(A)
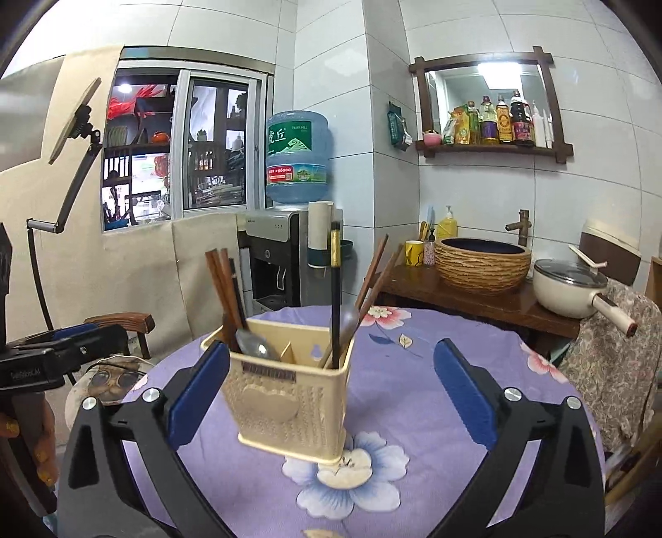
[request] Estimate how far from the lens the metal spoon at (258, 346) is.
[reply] 232 mm
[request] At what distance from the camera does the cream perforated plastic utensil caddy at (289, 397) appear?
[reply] 208 mm
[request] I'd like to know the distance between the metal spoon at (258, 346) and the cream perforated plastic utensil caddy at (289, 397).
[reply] 58 mm
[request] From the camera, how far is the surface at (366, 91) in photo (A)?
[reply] 851 mm
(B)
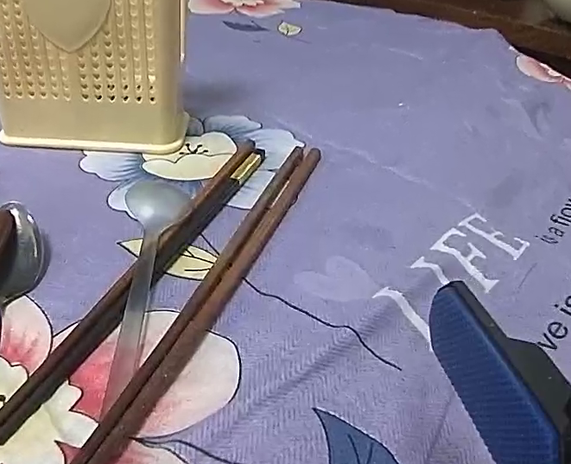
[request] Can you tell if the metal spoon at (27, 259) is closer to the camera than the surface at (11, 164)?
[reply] yes
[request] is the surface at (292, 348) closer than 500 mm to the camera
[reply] yes
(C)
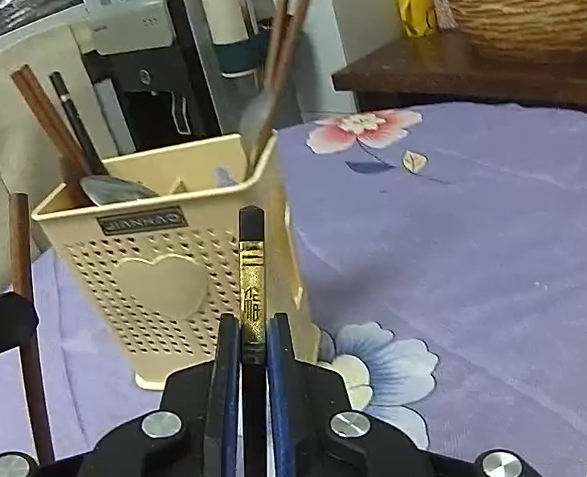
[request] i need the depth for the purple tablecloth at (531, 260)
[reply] 355 mm
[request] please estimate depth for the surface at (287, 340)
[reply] 111 mm
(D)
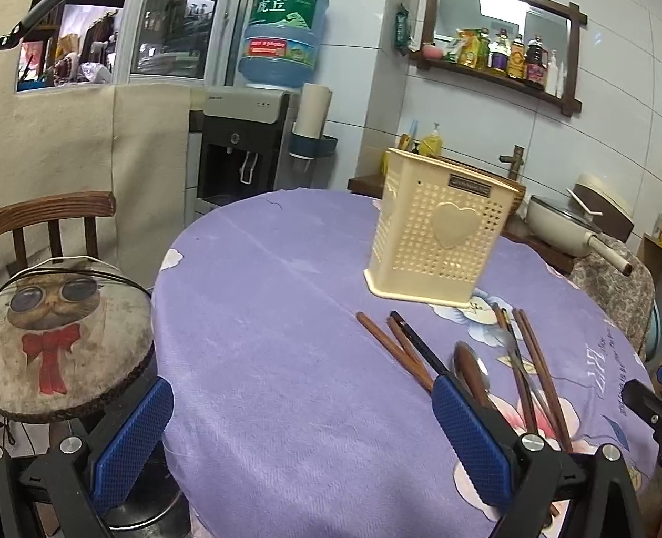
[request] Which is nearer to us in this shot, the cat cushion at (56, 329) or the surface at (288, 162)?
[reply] the cat cushion at (56, 329)
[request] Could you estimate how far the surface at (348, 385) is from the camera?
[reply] 225 mm
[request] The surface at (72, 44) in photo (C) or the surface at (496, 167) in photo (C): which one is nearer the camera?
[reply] the surface at (496, 167) in photo (C)
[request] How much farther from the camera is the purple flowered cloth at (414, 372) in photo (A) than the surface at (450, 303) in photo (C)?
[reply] 53 mm
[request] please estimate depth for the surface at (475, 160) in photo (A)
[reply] 973 mm
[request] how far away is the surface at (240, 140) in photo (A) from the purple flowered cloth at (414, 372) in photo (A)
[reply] 1217 mm
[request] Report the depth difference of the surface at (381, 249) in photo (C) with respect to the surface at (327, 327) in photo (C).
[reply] 65 mm
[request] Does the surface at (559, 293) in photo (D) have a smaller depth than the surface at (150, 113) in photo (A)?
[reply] yes
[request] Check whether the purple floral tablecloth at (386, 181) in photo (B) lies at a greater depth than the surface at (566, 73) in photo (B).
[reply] no
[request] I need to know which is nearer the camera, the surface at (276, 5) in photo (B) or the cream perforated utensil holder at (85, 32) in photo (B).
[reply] the cream perforated utensil holder at (85, 32) in photo (B)
